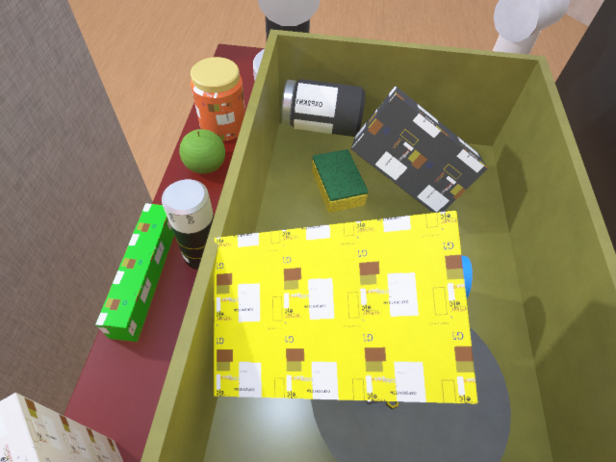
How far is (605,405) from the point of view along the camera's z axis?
1.285 feet

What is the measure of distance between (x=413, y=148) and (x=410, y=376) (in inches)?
13.30

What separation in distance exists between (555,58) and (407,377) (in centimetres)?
268.7

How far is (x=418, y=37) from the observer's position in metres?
2.471

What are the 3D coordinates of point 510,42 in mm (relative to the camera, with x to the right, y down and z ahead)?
(355, -330, 744)

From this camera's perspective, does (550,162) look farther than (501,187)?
No

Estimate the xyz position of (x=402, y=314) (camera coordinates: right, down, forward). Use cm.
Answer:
(7.6, 6.6, 33.9)

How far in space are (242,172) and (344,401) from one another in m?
0.285

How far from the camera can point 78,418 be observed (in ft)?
1.552

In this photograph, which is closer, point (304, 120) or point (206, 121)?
point (304, 120)

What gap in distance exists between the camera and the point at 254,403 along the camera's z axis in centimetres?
48.6

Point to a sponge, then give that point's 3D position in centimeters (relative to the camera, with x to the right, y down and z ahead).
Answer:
(339,180), at (4.7, -7.6, 63.8)

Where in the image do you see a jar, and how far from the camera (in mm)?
[322,107], 614 mm

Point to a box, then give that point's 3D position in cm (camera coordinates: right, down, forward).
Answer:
[418,152], at (14.9, -10.6, 57.5)

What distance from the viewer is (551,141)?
0.545 meters

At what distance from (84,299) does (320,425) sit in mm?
832

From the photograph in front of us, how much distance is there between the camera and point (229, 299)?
39.5cm

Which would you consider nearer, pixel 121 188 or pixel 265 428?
pixel 265 428

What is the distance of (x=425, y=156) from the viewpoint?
0.575 meters

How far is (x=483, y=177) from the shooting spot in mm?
699
